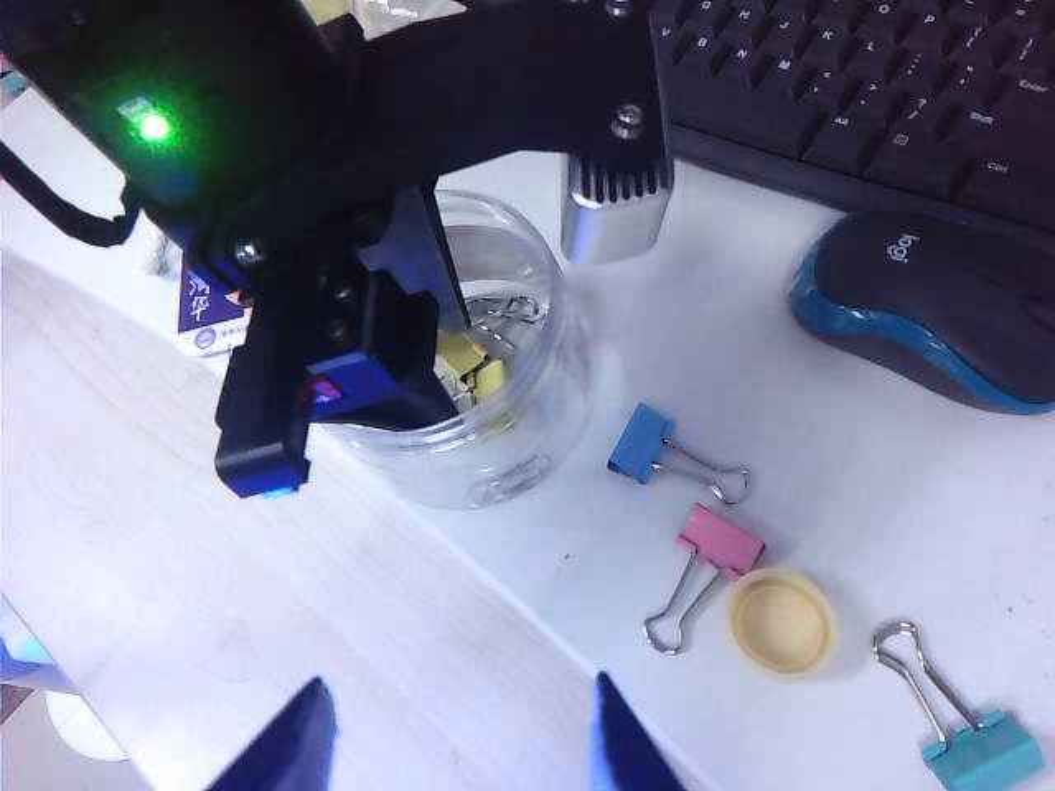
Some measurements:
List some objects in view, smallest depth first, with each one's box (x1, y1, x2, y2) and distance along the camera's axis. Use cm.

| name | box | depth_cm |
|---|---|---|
| blue binder clip | [872, 621, 1043, 791] | 20.5 |
| beige round cap | [730, 569, 837, 674] | 23.8 |
| computer mouse | [790, 211, 1055, 414] | 24.0 |
| pink binder clip | [643, 503, 765, 656] | 24.7 |
| blue binder clip | [608, 404, 750, 504] | 27.0 |
| clear plastic jar | [335, 191, 588, 508] | 27.1 |
| black keyboard | [653, 0, 1055, 250] | 28.8 |

